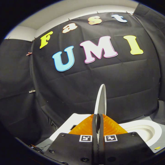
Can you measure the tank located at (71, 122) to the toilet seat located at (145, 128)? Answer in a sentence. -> It's about 496 mm.
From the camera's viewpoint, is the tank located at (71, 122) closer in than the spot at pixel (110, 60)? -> yep
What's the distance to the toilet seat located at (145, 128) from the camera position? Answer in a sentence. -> It's 265 mm away.
